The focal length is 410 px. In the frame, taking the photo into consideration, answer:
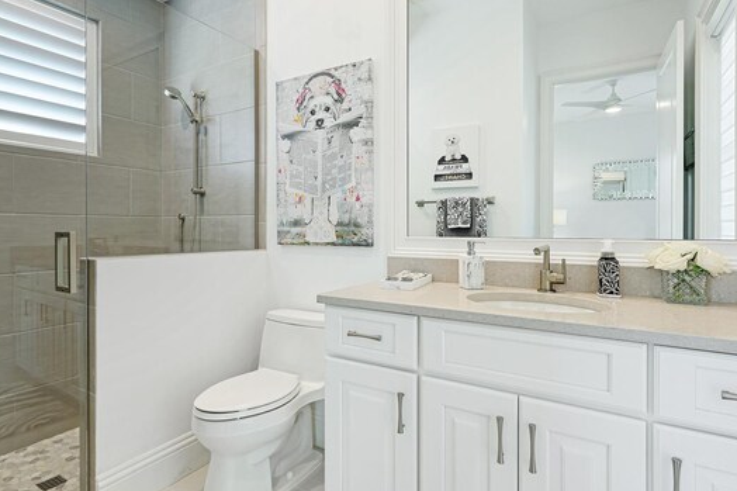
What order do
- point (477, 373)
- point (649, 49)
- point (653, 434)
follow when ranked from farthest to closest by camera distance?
1. point (649, 49)
2. point (477, 373)
3. point (653, 434)

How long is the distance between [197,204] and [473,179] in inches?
58.9

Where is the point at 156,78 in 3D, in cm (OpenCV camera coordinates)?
(-114, -90, 215)

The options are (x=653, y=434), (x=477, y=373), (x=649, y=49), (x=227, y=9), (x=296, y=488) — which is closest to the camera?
(x=653, y=434)

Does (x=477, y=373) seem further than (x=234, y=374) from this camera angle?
No

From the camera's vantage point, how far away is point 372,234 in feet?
6.19

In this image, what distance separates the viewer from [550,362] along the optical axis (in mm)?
1052

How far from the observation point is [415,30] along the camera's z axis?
179 centimetres

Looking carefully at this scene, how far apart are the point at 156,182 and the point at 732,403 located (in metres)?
2.44

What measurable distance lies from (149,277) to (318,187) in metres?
0.85

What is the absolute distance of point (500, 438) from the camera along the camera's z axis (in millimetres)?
1109

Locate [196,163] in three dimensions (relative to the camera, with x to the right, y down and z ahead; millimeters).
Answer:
(-975, -464, 2285)

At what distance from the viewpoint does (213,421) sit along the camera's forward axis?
1446 millimetres

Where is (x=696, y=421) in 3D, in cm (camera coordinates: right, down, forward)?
(70, 37, 92)

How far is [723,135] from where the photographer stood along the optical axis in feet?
4.38

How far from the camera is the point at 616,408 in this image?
989 millimetres

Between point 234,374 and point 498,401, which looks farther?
point 234,374

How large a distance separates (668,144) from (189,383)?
82.6 inches

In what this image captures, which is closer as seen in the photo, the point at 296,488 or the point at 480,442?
the point at 480,442

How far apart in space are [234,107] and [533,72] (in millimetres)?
1541

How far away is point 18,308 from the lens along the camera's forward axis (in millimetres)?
1588

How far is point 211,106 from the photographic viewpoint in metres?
2.26

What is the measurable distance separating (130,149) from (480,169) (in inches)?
69.0
